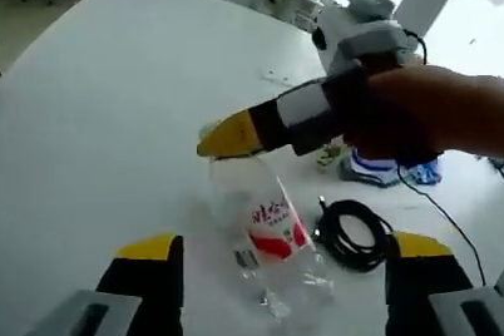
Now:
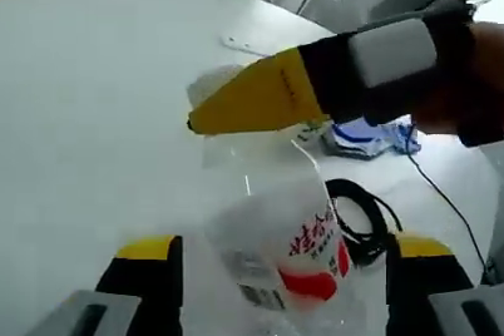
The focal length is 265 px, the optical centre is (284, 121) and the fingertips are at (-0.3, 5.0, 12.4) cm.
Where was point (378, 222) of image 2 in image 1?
[380, 238]
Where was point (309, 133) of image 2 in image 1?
[327, 159]
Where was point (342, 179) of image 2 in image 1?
[351, 200]
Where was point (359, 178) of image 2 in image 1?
[367, 200]
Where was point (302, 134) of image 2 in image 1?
[321, 160]
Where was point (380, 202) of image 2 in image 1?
[384, 222]
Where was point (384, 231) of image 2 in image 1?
[382, 245]
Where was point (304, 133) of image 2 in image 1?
[322, 159]
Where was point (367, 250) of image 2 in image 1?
[368, 260]
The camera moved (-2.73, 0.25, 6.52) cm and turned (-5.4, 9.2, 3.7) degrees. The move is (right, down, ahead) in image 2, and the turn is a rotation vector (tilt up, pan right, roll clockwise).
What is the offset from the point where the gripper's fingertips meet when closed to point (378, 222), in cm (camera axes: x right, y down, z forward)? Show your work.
Same point in image 1: (380, 238)
Lens distortion: too large to triangulate
Depth by eye ≈ 27.4 cm
Right of the camera ≈ 10.7 cm
Down from the camera ≈ 11.5 cm
From the fingertips = (right, down, depth) - fingertips = (10.7, 11.5, 27.4) - (-0.3, 5.0, 12.4) = (11.0, 6.5, 15.0) cm
Between the fingers? no
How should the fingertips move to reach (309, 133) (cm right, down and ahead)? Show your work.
Same point in image 1: (327, 159)
Lens distortion: small
Corrected for the turn = (327, 159) rotated by (5.4, -9.2, -3.7) degrees = (285, 132)
Parallax in x = 285 - 309 = -24 px
Pixels from centre = 285 - 284 = 1 px
Depth = (focal length * move right - pixels from centre * move ahead) / parallax = (265 * (-2.73) - 1 * 6.52) / (-24) = (-723.45 - 6.52) / (-24) = -729.97 / (-24) = 30.4 cm
Right of the camera = (x - centre x) * depth / focal length = (309 - 284) * 30.4 / 265 = 2.9 cm
Down from the camera = (y - centre y) * depth / focal length = (133 - 121) * 30.4 / 265 = 1.4 cm
From the fingertips = (right, down, depth) - fingertips = (2.9, 1.4, 30.4) - (-0.3, 5.0, 12.4) = (3.2, -3.6, 18.0) cm
Between the fingers? no
